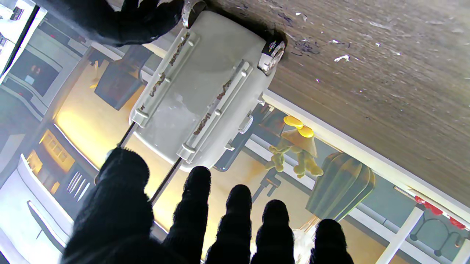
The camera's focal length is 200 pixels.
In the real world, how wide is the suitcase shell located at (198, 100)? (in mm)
203 millimeters.

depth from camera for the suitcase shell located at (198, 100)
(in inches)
14.1 inches.

